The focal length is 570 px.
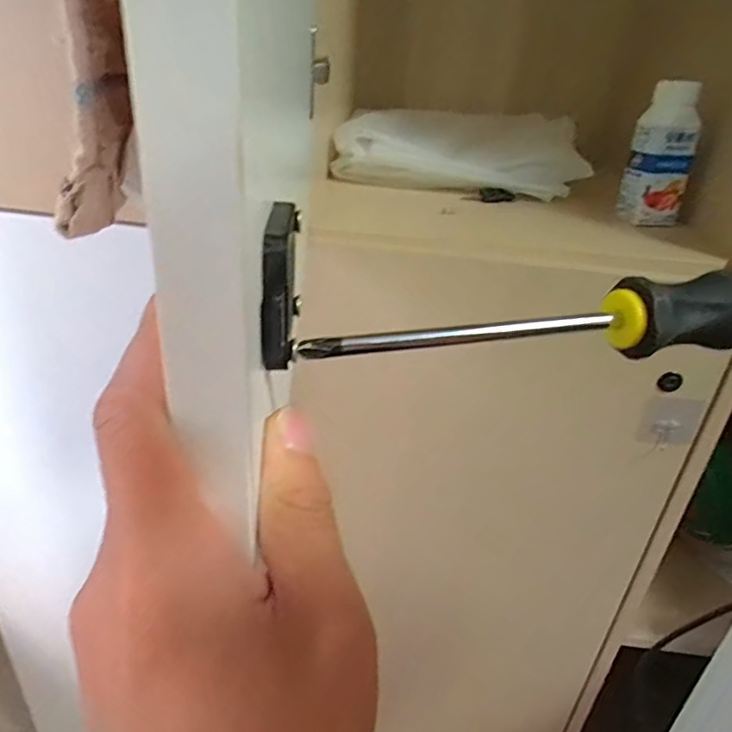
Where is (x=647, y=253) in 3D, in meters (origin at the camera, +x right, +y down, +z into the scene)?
(0.259, -0.103, 0.528)

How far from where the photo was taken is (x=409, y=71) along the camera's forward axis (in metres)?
1.328

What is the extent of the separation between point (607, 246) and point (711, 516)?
1.529 feet

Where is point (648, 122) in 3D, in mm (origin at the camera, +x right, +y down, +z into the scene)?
(296, -256, 600)

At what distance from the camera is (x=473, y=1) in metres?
0.995

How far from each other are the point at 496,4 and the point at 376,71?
0.518 metres

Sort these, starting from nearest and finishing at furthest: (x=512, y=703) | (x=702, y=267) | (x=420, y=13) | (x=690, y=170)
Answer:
1. (x=702, y=267)
2. (x=690, y=170)
3. (x=512, y=703)
4. (x=420, y=13)

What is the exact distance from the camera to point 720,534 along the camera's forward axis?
79.3 cm

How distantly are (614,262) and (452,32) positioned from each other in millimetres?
823

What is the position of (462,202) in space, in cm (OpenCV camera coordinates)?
(10.9, -18.5, 64.6)

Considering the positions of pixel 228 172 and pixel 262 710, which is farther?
pixel 262 710

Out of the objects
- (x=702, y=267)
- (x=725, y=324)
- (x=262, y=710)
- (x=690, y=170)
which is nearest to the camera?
(x=262, y=710)

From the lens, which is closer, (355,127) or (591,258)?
(591,258)

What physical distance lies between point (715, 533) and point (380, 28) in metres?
1.178

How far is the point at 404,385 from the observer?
732 mm

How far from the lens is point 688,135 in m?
0.571

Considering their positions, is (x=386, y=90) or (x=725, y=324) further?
(x=386, y=90)

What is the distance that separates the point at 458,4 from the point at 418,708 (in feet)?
4.204

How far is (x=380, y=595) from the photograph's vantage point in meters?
1.017

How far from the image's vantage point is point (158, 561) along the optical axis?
0.112 m

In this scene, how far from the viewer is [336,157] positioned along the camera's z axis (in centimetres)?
69.8

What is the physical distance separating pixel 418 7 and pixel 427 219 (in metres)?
0.791

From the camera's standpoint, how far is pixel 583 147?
3.841 feet
